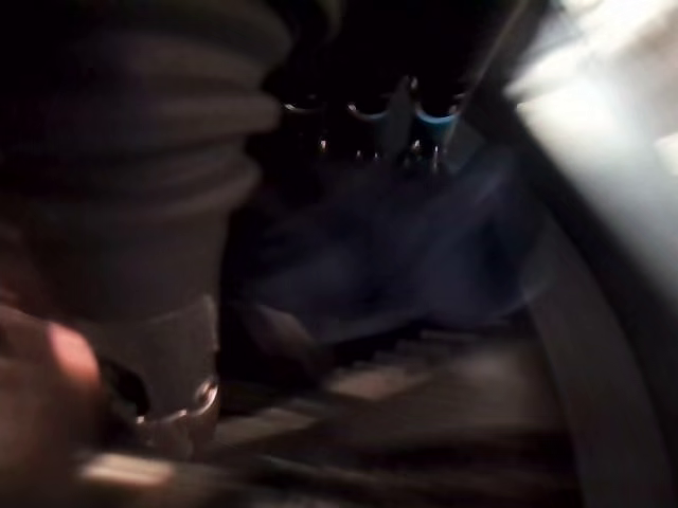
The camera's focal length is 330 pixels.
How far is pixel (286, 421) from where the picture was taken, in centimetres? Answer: 9.8cm
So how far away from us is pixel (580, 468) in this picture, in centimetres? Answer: 9.7cm
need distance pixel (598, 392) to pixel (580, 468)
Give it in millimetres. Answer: 25mm
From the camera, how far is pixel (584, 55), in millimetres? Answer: 150mm
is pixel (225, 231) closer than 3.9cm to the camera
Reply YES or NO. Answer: NO
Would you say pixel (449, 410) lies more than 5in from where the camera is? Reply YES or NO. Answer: NO
